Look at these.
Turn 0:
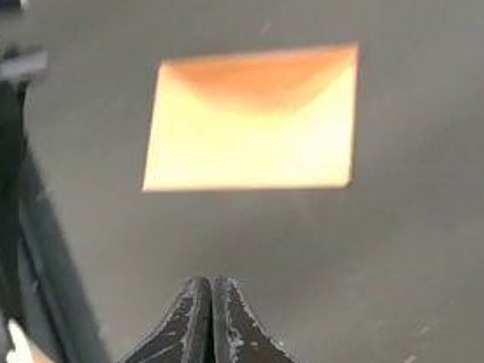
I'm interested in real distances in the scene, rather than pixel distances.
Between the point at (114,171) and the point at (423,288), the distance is 0.262 m.
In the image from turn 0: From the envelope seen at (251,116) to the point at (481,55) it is 0.172 m.
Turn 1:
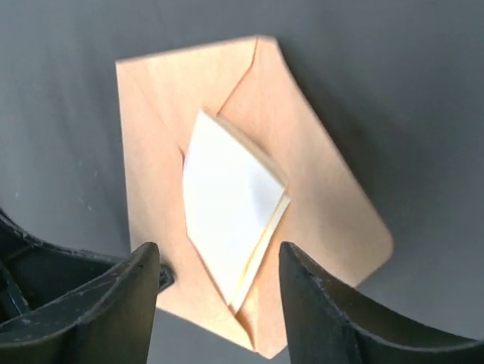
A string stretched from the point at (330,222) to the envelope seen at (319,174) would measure 0.022 m.
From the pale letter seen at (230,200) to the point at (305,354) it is 0.117 m.
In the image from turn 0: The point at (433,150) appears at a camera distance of 0.478 m.
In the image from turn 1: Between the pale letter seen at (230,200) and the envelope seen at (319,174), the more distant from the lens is the pale letter.
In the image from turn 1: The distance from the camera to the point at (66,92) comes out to 0.310 m.
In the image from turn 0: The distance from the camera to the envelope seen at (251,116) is 0.534 m.
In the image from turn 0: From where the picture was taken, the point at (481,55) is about 0.488 m away.
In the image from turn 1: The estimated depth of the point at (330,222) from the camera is 0.182 m.
